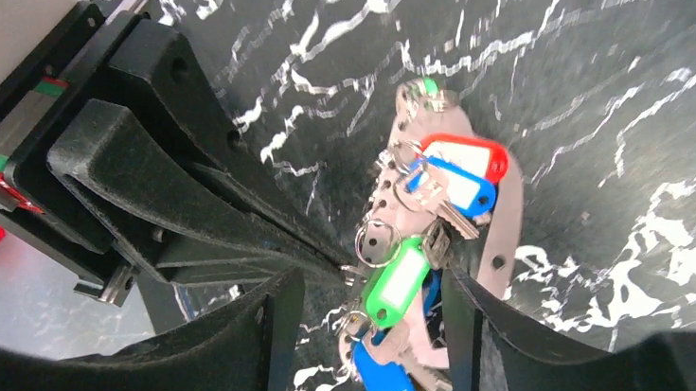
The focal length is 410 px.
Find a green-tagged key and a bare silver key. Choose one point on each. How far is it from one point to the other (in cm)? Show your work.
Green-tagged key: pixel (392, 288), depth ≈ 20.0 cm
Bare silver key: pixel (428, 199), depth ≈ 20.5 cm
Gap in the image plane ≈ 4.7 cm
Depth gap = 20.5 - 20.0 = 0.5 cm
Distance = √(gap in the image plane² + depth gap²) = √(4.7² + 0.5²) = 4.7 cm
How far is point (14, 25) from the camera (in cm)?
10.1
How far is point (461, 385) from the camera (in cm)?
11.0
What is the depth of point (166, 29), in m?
0.117
